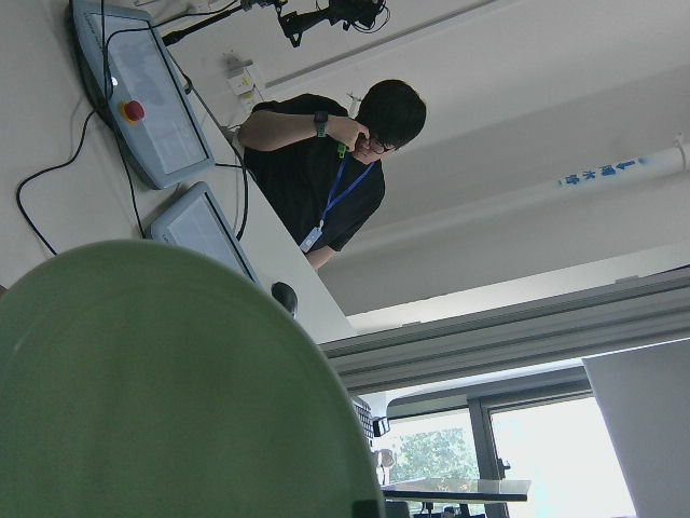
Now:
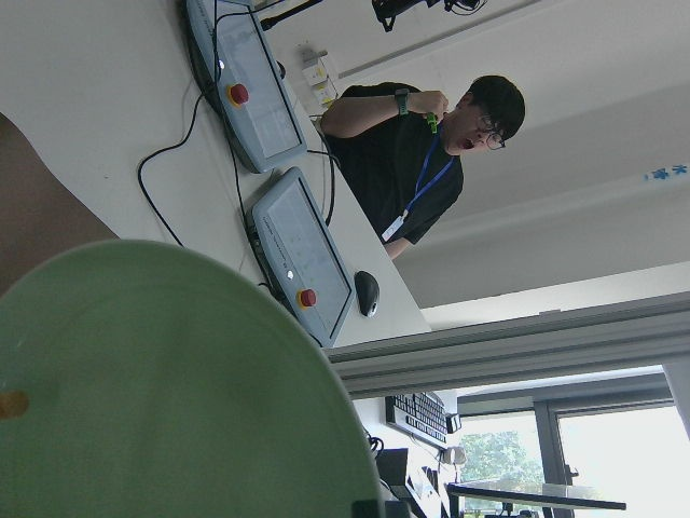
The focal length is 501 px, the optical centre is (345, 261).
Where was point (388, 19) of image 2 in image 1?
[296, 35]
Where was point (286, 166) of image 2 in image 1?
[191, 181]
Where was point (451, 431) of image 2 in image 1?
[378, 434]
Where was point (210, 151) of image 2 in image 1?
[103, 169]
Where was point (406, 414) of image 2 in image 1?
hidden
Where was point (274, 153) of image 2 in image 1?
[176, 169]
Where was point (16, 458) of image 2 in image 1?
out of view
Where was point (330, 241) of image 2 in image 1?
[242, 255]
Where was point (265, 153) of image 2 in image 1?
[165, 169]
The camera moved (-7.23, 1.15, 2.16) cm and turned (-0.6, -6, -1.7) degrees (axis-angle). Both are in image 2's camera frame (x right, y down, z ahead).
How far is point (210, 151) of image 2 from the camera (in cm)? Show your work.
Same point in image 1: (103, 169)
Lens distortion: small
With the camera's turn undone = (103, 169) rotated by (0.6, 6, 1.7) degrees = (167, 162)
Parallax in x = 167 - 210 = -43 px
Pixels from centre = 167 - 345 = -178 px
Depth = (focal length × move right - pixels from centre × move ahead) / parallax = (501 × (-7.23) - (-178) × 2.16) / (-43) = (-3622.23 - (-384.48)) / (-43) = -3237.75 / (-43) = 75.3 cm
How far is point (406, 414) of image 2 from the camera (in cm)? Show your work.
Same point in image 1: hidden, so can't triangulate
Depth by eye ≈ 126.5 cm
